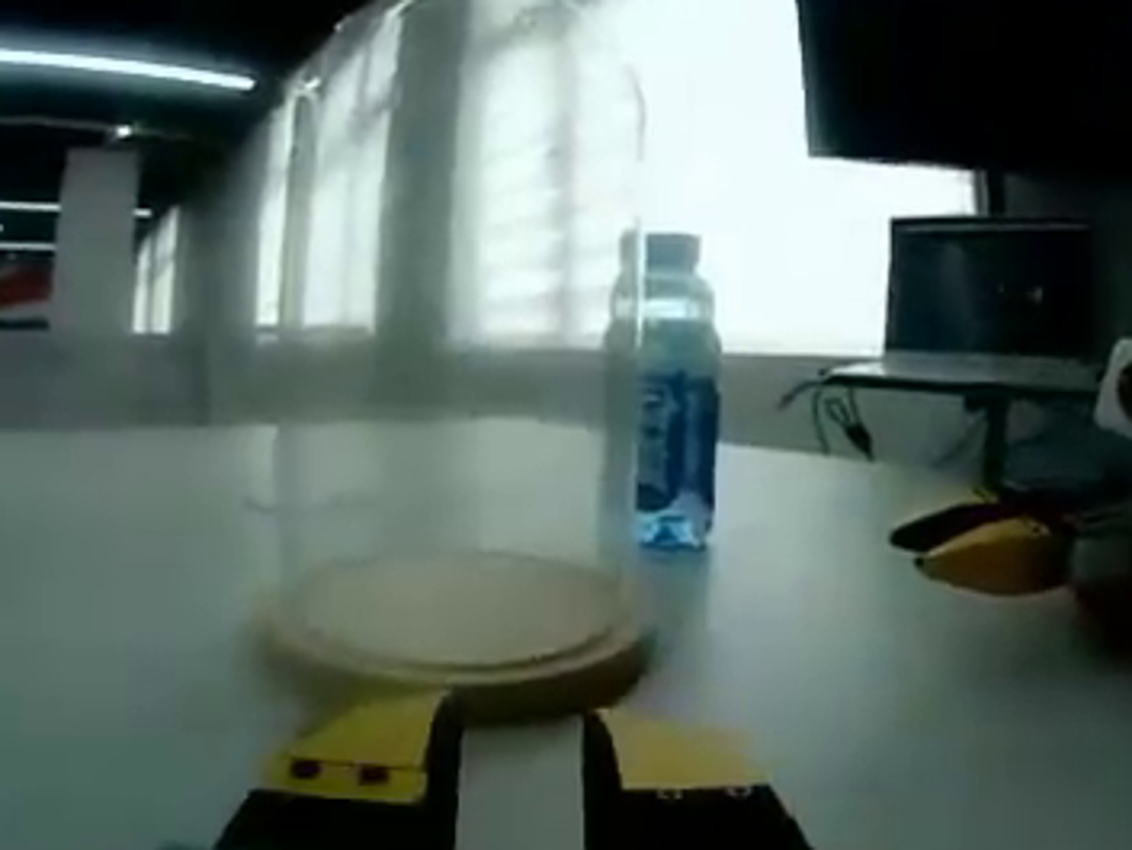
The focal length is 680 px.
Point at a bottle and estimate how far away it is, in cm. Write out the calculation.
Position in the image: (681, 344)
Endpoints: (674, 546), (682, 235)
Size in the image = sqrt((682 - 674)^2 + (546 - 235)^2) = 311 px
Real size: about 21.3 cm
Distance = focal length * real size / size in the image = 680 * 21.3 / 311 = 46.6 cm
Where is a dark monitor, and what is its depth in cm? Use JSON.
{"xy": [944, 62], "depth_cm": 80.6}
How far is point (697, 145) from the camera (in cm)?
159.5
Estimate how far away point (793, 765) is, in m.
0.200
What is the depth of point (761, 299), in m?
1.494
